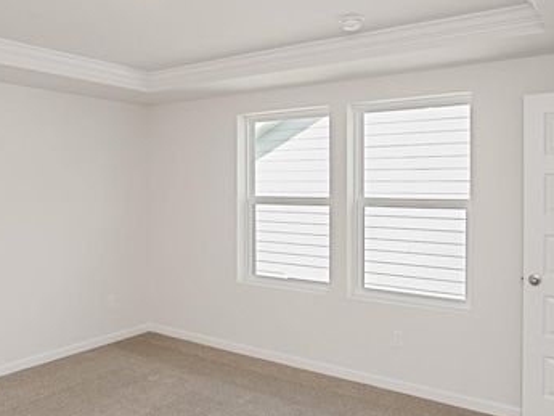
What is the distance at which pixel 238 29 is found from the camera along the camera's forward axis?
3466 millimetres

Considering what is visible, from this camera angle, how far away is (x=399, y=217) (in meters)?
4.40

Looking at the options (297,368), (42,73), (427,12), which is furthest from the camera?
(297,368)

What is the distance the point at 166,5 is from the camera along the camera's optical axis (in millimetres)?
2955

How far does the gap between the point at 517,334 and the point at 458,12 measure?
2022 mm

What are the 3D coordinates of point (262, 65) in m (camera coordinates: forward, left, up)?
(4.10, 0.11, 1.02)

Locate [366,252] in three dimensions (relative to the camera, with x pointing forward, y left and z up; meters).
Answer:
(4.52, -0.66, -0.33)

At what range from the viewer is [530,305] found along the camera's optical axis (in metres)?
3.69

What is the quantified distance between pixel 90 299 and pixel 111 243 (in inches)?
21.1

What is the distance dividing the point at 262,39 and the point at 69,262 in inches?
101

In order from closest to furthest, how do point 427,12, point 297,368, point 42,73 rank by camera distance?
point 427,12 → point 42,73 → point 297,368

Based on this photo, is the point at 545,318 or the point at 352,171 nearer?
the point at 545,318

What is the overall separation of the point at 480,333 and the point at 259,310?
1.74 m

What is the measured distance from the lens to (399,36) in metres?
3.55

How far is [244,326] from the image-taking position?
504 centimetres

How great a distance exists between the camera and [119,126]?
5.24m

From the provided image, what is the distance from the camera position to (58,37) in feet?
11.5

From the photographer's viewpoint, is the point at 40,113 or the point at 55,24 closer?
the point at 55,24

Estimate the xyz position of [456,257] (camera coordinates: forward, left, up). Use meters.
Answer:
(4.17, -1.21, -0.33)

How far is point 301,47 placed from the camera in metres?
3.90

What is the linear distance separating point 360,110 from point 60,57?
7.38ft

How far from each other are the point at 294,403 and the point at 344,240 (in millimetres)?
1262
